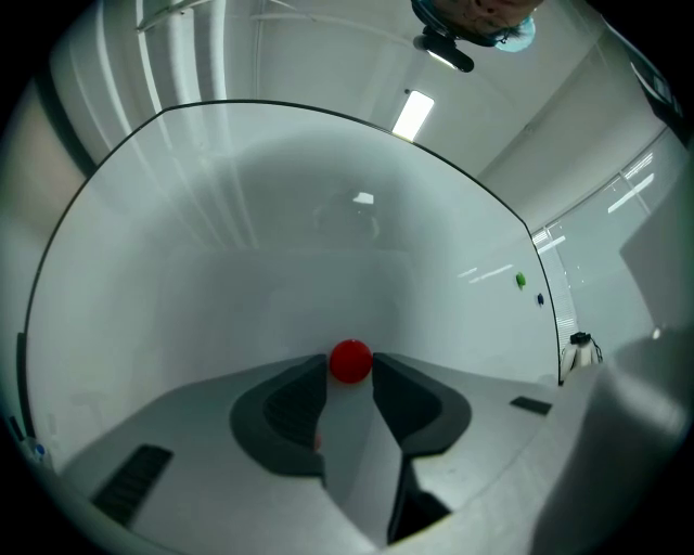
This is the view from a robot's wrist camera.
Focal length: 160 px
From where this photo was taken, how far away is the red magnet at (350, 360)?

About 10.8 cm

